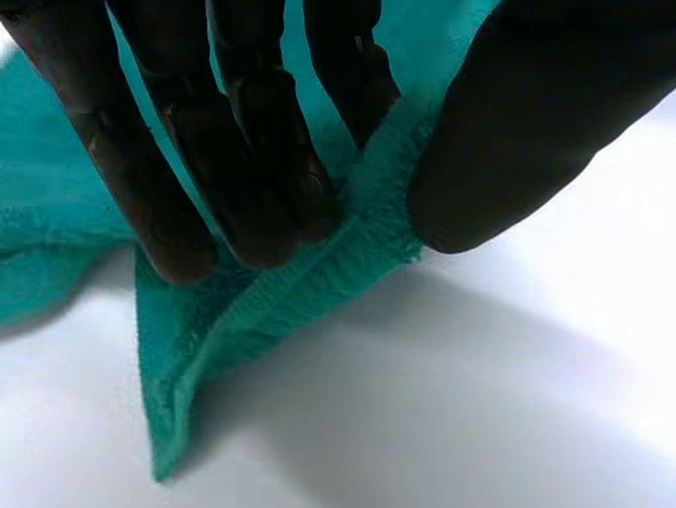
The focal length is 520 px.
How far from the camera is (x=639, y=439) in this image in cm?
19.2

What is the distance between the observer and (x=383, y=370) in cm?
21.8

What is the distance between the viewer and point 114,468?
21.6cm

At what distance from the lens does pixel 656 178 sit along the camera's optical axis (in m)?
0.241

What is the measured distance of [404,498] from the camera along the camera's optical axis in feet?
0.637

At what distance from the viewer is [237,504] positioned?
20.2 cm

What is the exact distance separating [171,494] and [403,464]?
0.312 feet

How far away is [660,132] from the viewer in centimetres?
25.2

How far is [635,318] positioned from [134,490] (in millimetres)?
218

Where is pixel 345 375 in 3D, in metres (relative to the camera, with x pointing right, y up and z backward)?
(0.003, -0.052, -0.220)

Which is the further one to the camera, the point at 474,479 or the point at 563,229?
the point at 563,229

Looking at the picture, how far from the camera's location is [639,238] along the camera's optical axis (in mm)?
229

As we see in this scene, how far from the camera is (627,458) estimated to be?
190 millimetres

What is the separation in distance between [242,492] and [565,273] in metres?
0.163

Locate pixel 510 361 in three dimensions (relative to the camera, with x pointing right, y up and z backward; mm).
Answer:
(70, -44, -213)

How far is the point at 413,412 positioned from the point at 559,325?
71 millimetres

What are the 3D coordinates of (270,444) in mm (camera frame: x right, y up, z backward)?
(-28, -79, -211)

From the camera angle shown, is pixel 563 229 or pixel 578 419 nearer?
pixel 578 419

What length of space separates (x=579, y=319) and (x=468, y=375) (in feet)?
0.171

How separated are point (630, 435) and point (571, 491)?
0.101 ft
